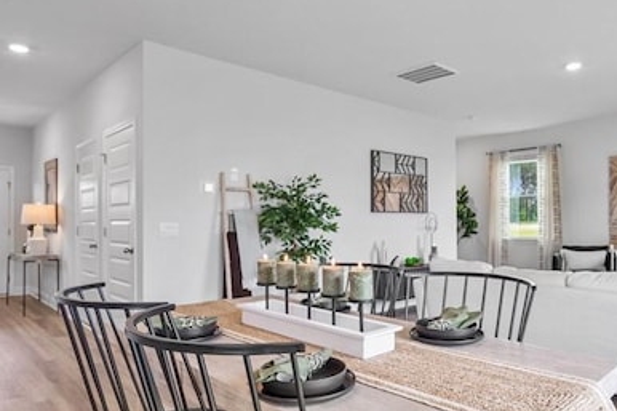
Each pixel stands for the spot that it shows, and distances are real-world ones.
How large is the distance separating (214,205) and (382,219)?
2.32m

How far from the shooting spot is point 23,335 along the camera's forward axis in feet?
16.9

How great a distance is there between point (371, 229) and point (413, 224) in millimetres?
838

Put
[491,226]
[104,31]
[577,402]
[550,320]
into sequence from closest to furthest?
[577,402] < [550,320] < [104,31] < [491,226]

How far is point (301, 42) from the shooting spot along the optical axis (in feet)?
13.6

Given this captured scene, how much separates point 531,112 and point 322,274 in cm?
590

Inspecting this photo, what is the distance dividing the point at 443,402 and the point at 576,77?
486 cm

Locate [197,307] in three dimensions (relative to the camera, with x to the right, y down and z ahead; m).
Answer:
(-0.49, 0.46, 2.26)

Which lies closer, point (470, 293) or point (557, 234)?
point (470, 293)

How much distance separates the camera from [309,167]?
5.32m

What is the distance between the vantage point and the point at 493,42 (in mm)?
3980

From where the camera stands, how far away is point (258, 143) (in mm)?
4906

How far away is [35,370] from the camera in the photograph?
3927mm

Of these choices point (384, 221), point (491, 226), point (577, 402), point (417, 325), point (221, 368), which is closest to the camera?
point (577, 402)

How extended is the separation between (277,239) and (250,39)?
1901 millimetres

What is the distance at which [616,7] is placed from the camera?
324 cm

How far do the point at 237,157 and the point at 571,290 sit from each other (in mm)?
3139

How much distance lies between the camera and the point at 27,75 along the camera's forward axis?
17.5 feet

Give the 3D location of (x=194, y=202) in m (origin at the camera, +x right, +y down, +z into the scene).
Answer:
(-1.00, -0.02, 4.47)

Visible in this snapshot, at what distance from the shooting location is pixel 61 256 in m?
6.48

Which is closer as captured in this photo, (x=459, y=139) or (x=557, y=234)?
(x=557, y=234)

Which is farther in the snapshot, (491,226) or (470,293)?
(491,226)

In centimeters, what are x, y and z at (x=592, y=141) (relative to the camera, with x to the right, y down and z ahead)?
(423, -95, 688)
